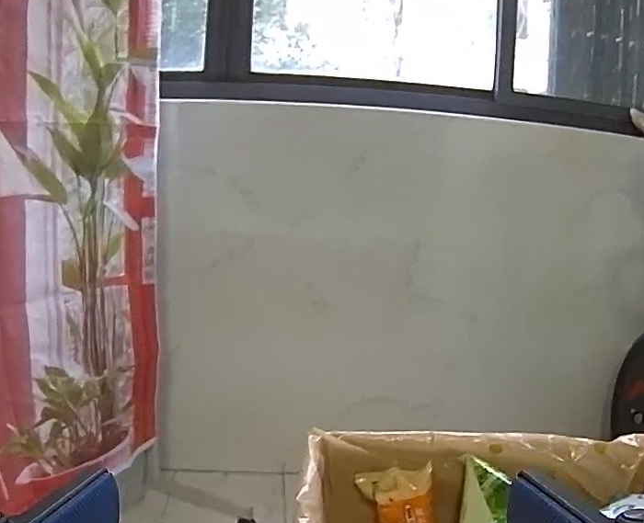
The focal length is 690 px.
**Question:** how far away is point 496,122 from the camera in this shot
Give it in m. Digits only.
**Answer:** 1.69

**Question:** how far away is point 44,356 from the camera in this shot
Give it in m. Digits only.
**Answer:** 1.18

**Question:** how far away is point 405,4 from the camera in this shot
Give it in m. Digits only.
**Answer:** 1.80

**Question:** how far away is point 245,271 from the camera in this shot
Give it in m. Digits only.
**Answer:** 1.67

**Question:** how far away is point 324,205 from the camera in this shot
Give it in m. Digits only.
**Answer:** 1.67

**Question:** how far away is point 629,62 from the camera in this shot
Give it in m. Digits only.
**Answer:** 1.84

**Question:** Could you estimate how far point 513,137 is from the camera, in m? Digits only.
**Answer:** 1.69

